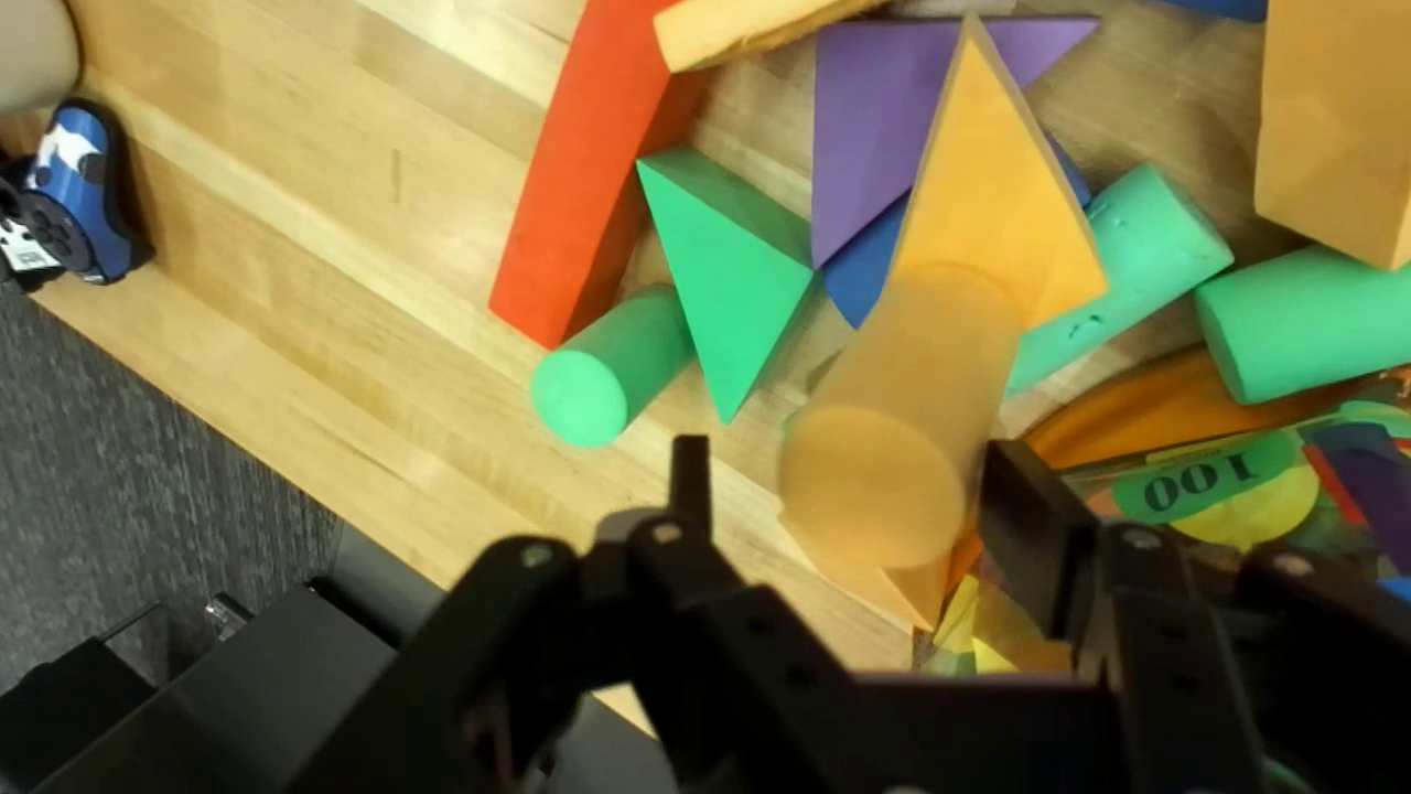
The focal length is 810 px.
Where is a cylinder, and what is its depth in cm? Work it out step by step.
Location: (600, 378)
Edges: (588, 327), (645, 406)
Size in pixels = √((645 - 588)² + (406 - 327)²) = 97 px
Real size ≈ 3.5 cm
Depth = focal length · real size / size in pixels = 810 · 3.5 / 97 = 29.2 cm
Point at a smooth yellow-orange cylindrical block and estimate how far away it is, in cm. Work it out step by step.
Location: (884, 444)
Edges: (817, 390), (986, 438)
Size in pixels = √((986 - 817)² + (438 - 390)²) = 176 px
Real size ≈ 3.6 cm
Depth = focal length · real size / size in pixels = 810 · 3.6 / 176 = 16.6 cm
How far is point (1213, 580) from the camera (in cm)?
12.2
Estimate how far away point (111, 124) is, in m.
0.425
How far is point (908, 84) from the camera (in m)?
0.230
